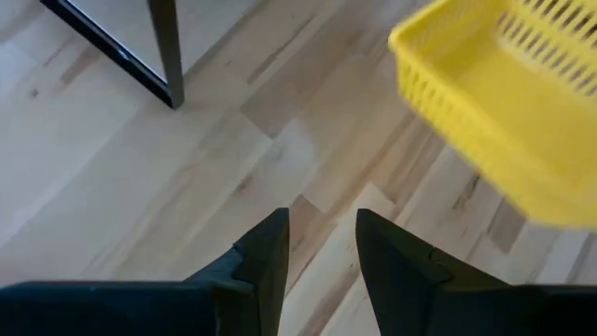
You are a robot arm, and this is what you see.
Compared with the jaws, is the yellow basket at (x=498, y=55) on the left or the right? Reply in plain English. In this image, the yellow basket sits on the gripper's right.
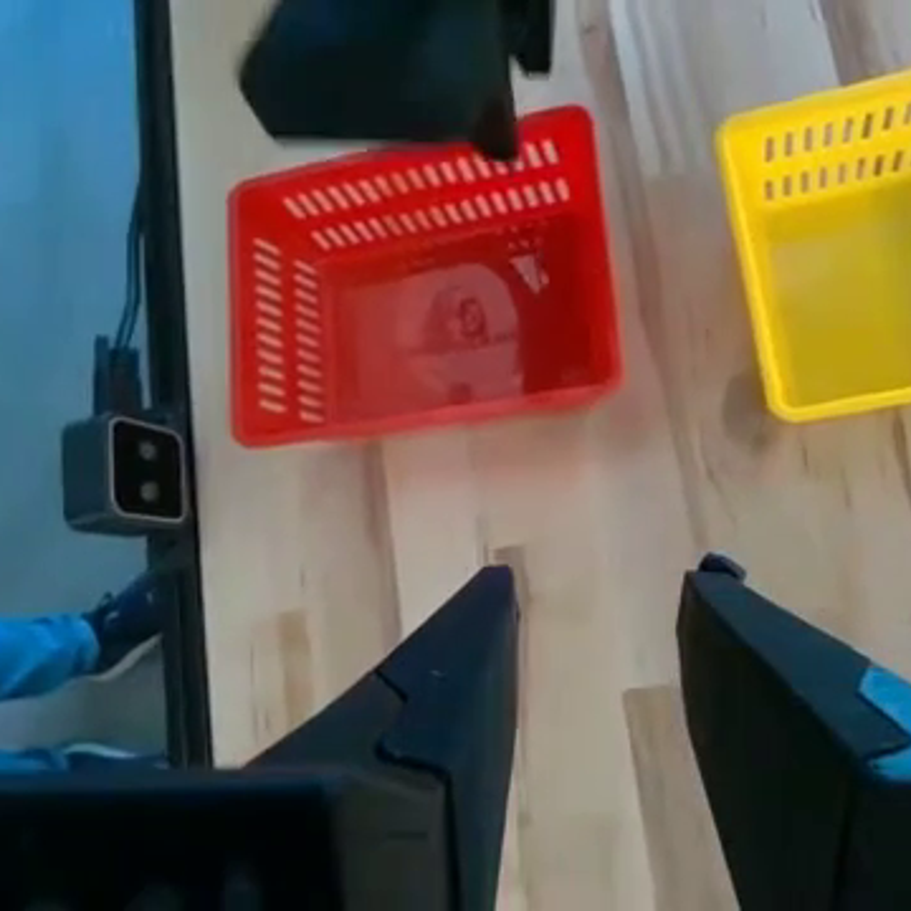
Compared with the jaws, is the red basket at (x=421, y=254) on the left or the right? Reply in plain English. In this image, the red basket sits on the gripper's left.
